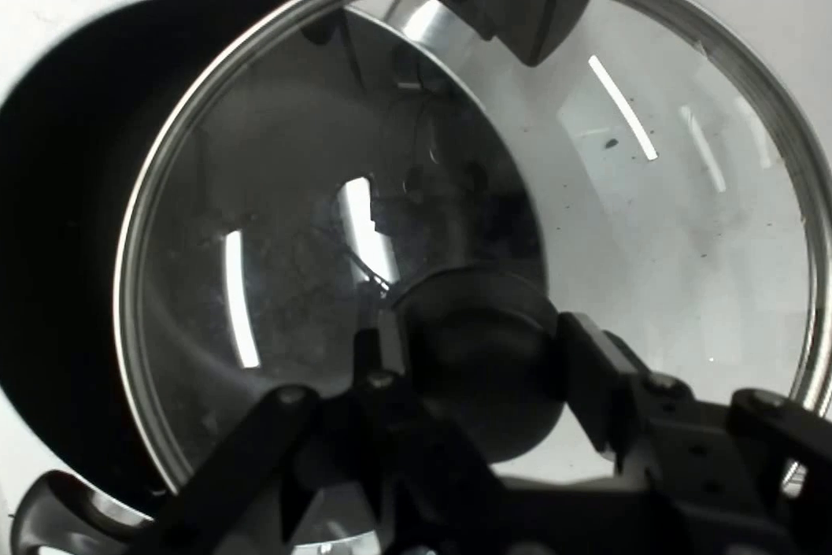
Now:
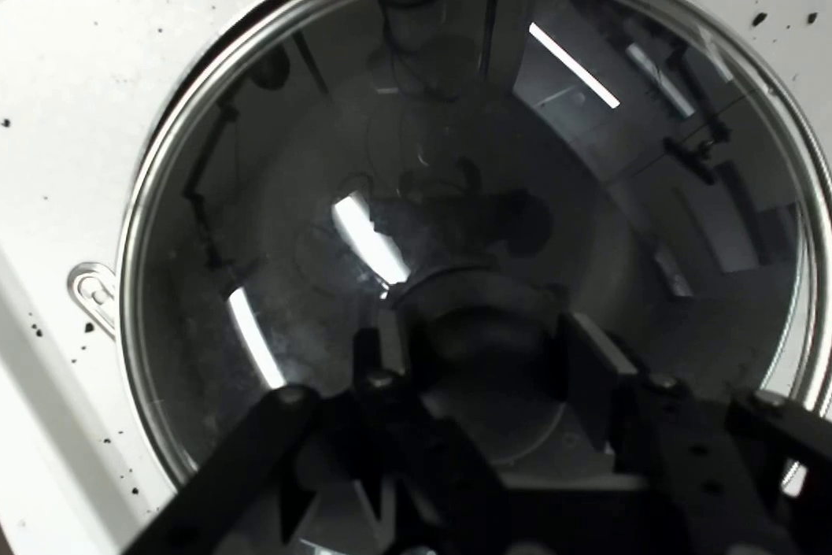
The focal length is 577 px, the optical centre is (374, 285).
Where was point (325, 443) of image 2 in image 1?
on the gripper
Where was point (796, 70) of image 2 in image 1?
[637, 195]
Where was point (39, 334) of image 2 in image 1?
out of view
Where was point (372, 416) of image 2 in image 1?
on the gripper
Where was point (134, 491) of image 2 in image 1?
out of view
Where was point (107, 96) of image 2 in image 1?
[25, 28]
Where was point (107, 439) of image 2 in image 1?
out of view
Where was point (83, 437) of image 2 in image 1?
out of view
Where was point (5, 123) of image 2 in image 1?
out of view
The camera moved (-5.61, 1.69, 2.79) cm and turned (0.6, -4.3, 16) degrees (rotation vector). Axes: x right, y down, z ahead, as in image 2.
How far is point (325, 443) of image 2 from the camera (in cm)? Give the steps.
Same point in image 1: it moves with the camera, so can't triangulate
Depth by eye ≈ 11.4 cm
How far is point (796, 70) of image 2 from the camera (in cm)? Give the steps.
Same point in image 1: (637, 195)
Lens distortion: small
Corrected for the turn = (637, 195) rotated by (-0.6, 4.3, -16) degrees = (654, 121)
Shift in x = 654 - 796 = -142 px
Pixels from centre = 654 - 374 = 280 px
Depth = (focal length × move right - pixels from centre × move ahead) / shift = (577 × (-5.61) - 280 × 2.79) / (-142) = (-3236.97 - 781.2) / (-142) = -4018.17 / (-142) = 28.3 cm
